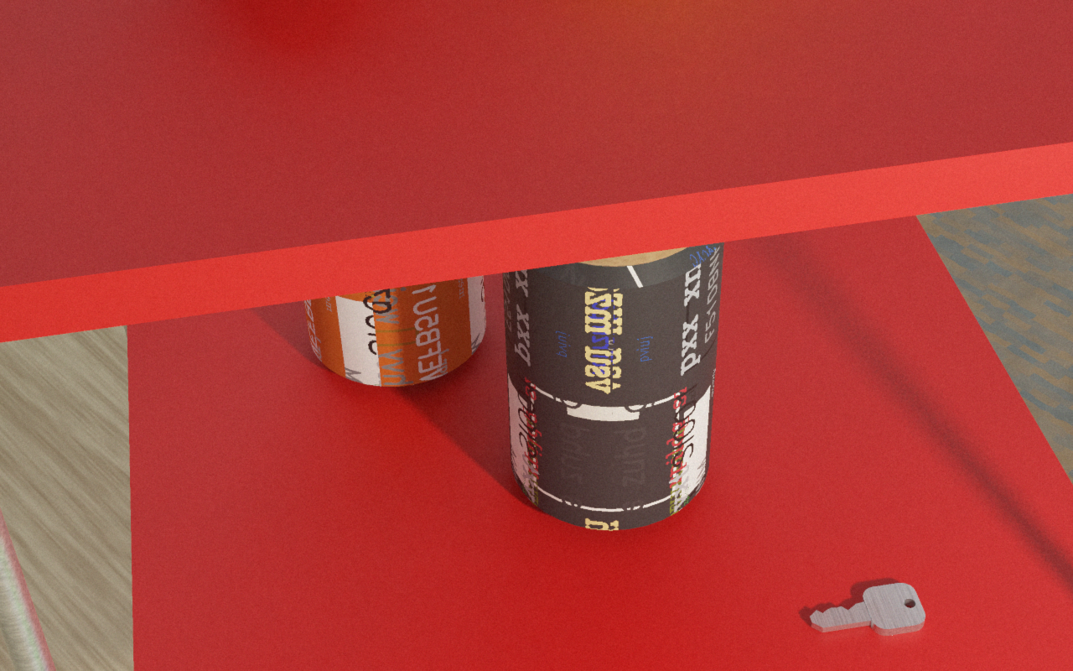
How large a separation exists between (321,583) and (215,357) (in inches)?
5.08

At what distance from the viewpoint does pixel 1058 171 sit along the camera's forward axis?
358 millimetres

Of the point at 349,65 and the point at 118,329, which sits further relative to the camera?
the point at 118,329

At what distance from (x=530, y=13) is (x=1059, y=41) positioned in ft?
0.393

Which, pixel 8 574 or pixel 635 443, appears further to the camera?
pixel 635 443

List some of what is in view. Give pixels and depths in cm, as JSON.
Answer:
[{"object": "key", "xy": [876, 611], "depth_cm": 57.7}]

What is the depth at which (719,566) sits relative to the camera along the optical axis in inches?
23.53

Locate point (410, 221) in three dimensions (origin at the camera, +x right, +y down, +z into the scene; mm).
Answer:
(-25, -23, 338)

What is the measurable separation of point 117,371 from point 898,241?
54.4 centimetres

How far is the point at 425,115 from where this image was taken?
36.5cm

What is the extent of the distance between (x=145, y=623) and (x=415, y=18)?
27.7 cm

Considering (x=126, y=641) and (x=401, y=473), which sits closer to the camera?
(x=401, y=473)

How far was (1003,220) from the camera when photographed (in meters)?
2.240

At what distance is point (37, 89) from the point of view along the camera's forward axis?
1.233 ft

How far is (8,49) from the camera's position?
38.8 centimetres

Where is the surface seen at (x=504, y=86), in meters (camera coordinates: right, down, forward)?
(-0.007, -0.054, 0.373)

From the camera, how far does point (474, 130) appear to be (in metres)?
0.361

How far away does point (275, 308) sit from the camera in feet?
2.315
